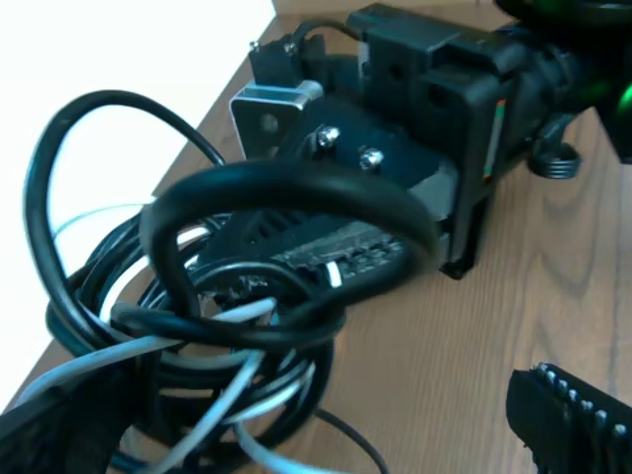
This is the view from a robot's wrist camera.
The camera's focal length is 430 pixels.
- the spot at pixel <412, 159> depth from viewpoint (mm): 131
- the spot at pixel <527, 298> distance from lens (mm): 417
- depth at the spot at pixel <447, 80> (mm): 119
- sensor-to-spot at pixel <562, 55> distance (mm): 167
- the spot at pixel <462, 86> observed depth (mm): 116
